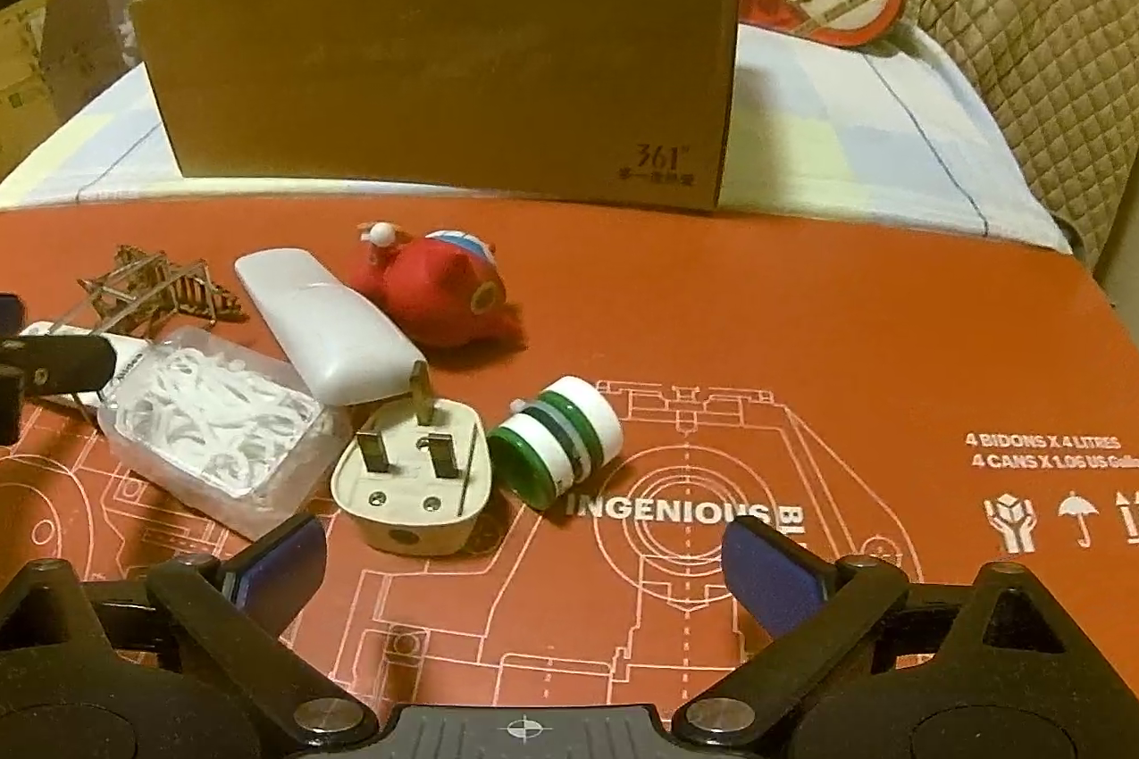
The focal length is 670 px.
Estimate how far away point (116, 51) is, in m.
1.07
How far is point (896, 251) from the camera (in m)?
0.30
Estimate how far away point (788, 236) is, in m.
0.31
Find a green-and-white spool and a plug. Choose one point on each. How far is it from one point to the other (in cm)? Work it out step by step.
Green-and-white spool: pixel (557, 429), depth ≈ 19.7 cm
Plug: pixel (419, 473), depth ≈ 19.7 cm
Gap in the image plane ≈ 4.4 cm
Depth gap = 19.7 - 19.7 = 0.0 cm
Total distance = √(gap in the image plane² + depth gap²) = √(4.4² + 0.0²) = 4.4 cm
